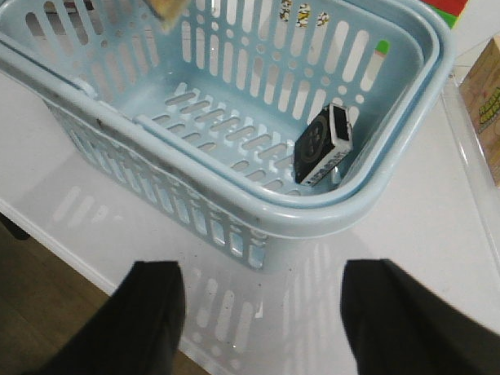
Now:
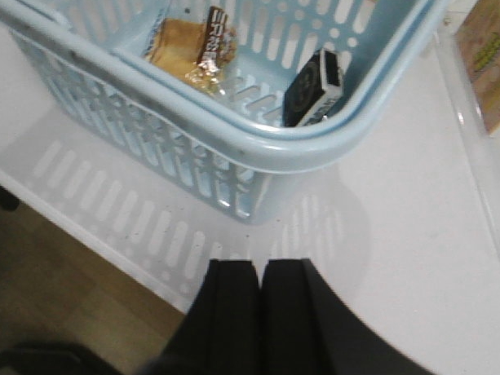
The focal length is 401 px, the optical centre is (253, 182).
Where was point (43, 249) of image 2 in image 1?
[52, 281]
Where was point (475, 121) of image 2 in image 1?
[483, 173]
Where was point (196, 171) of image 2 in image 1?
[211, 222]
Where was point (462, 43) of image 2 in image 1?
[467, 95]
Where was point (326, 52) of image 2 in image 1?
[335, 107]
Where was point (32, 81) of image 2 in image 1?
[54, 128]
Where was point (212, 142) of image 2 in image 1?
[229, 207]
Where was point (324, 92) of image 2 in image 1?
[334, 146]
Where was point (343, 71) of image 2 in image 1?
[352, 125]
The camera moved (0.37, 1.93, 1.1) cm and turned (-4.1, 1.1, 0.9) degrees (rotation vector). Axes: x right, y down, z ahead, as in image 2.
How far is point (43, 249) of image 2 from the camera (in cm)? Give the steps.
In image 1: (52, 281)
Lens distortion: small
Corrected for the turn = (52, 281) rotated by (4.1, -1.1, -0.9) degrees = (47, 255)
Shift in y = 255 - 249 = 6 px, too small to triangulate
Depth by eye ≈ 116.4 cm
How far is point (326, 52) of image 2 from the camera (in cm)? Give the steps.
In image 1: (335, 107)
Lens distortion: small
Corrected for the turn = (335, 107) rotated by (4.1, -1.1, -0.9) degrees = (327, 76)
Shift in y = 76 - 52 = 24 px
Pixels from centre = 76 - 182 = -106 px
Depth = (focal length · move down - pixels from centre · move ahead) / shift = (401 · 1.93 - (-106) · 1.1) / 24 = (773.93 - (-116.6)) / 24 = 890.53 / 24 = 37.1 cm
